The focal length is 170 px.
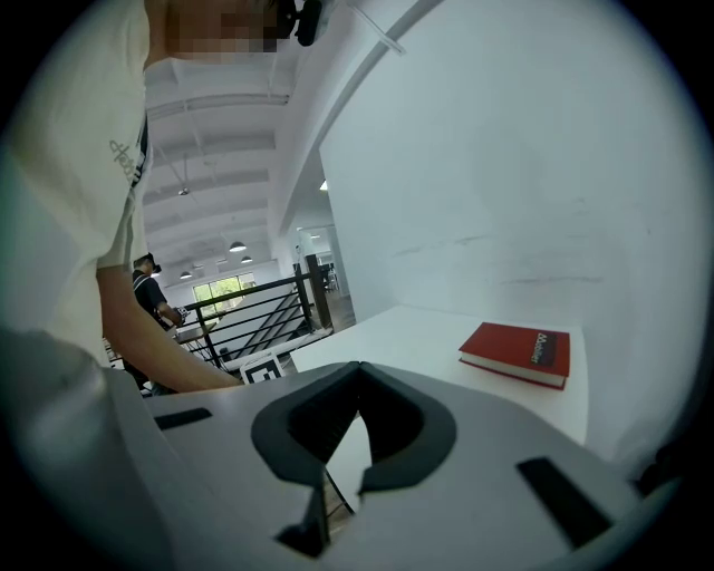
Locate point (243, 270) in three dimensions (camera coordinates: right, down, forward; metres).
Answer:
(-3.407, -0.399, 4.446)

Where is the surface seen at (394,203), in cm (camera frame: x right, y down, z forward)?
(16.5, -37.4, 73.5)

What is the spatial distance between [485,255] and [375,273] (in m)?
0.620

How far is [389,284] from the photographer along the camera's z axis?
92.0 cm

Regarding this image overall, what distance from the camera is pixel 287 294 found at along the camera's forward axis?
2684mm

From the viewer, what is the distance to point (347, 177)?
0.980 meters

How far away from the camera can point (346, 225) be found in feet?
3.747

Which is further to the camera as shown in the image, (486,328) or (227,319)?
(227,319)

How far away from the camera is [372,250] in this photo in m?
0.974

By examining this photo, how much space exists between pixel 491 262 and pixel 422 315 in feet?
1.128

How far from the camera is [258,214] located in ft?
14.233

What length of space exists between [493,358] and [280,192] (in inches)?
125.72

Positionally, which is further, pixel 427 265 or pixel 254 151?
pixel 254 151

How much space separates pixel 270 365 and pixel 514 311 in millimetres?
660

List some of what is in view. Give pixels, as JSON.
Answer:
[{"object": "notebook", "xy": [513, 352]}]

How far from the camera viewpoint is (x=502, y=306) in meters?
0.451

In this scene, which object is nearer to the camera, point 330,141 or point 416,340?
point 416,340

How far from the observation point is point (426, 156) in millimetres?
526
